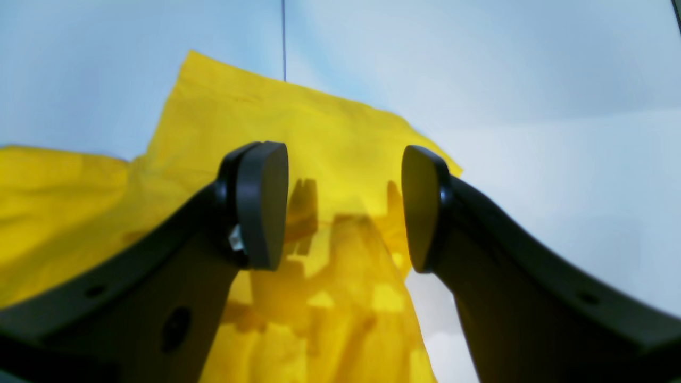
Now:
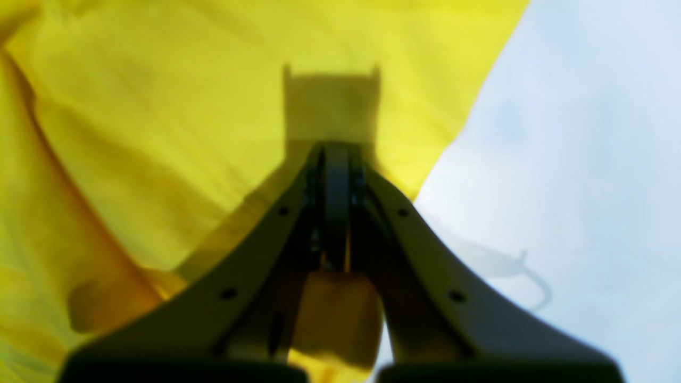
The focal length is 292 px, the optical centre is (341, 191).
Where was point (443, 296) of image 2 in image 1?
on the gripper
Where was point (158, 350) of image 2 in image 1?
on the gripper
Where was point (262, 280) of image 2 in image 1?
on the gripper
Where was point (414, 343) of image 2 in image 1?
on the gripper
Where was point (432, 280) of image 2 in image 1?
on the gripper
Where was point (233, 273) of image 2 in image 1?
on the gripper
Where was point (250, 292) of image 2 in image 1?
on the gripper
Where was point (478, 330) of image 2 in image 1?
on the gripper
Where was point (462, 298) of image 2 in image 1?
on the gripper
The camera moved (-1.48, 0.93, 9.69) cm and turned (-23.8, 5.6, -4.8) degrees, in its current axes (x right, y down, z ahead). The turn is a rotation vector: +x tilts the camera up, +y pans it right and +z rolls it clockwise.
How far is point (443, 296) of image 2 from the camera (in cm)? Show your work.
Match in image 1: it moves with the camera, so can't triangulate
Depth ≈ 5.7 cm
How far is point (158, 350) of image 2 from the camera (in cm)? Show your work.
Match in image 1: it moves with the camera, so can't triangulate
Depth ≈ 4.5 cm
